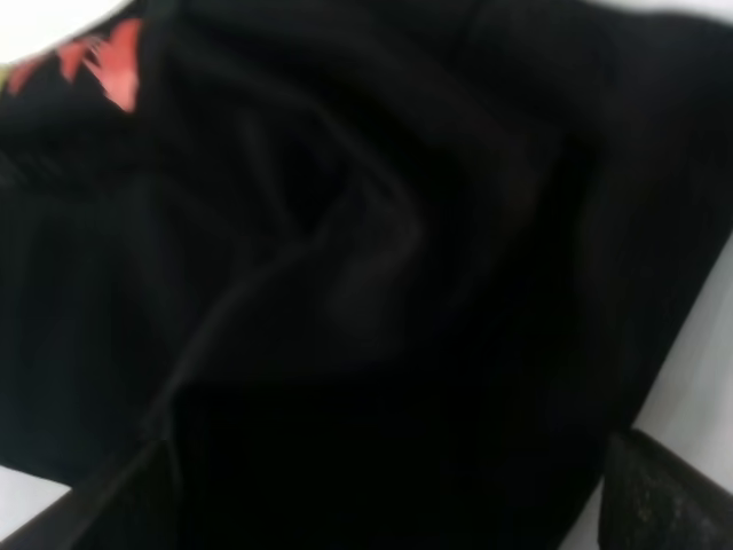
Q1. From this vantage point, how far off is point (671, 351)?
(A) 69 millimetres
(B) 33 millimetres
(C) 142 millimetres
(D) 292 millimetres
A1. (C) 142 millimetres

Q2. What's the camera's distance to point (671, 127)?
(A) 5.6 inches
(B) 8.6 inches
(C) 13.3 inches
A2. (A) 5.6 inches

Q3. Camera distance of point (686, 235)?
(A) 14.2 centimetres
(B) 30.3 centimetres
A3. (A) 14.2 centimetres

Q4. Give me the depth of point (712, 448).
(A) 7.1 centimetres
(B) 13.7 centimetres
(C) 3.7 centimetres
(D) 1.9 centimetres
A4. (B) 13.7 centimetres

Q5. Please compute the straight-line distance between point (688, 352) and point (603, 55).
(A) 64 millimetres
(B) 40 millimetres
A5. (A) 64 millimetres

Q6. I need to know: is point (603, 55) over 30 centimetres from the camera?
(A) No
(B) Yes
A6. (A) No

